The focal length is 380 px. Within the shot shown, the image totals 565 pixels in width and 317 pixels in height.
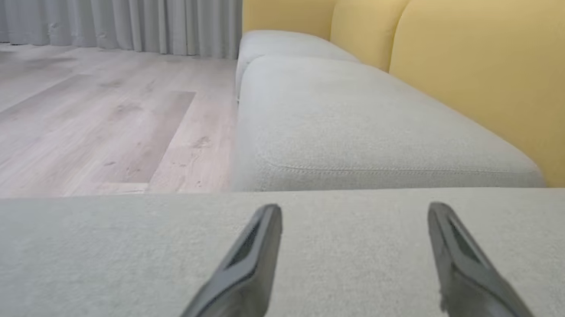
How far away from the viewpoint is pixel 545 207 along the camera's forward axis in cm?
37.1

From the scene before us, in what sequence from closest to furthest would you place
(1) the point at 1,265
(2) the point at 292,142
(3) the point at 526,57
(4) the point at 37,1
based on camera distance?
1. (1) the point at 1,265
2. (2) the point at 292,142
3. (3) the point at 526,57
4. (4) the point at 37,1

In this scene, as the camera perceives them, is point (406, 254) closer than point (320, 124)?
Yes

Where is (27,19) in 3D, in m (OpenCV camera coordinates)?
(-2.015, -1.107, 3.392)

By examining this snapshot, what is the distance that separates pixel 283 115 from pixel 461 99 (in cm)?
56.1

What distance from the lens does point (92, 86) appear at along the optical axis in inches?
89.61

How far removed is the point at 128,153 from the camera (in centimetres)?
141.4

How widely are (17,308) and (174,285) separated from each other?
8.2cm

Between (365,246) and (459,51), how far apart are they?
3.070 ft

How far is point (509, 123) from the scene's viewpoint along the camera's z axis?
0.771 meters

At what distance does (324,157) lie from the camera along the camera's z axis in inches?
22.49

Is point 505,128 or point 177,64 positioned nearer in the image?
point 505,128

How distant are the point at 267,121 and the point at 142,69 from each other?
2.342m

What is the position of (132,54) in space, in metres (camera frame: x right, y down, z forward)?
(-1.198, -0.841, 3.347)

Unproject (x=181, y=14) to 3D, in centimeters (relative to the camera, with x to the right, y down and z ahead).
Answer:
(-82.9, -122.0, 343.5)

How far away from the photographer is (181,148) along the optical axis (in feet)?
4.865

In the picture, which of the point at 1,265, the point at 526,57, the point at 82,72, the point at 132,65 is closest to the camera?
the point at 1,265

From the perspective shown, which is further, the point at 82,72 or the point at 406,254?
the point at 82,72

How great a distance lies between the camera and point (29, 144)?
144.0 cm

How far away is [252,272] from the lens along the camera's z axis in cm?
8.1

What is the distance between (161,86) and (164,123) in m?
0.701

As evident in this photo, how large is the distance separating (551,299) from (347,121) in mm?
485

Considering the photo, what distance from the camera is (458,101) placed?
0.998m
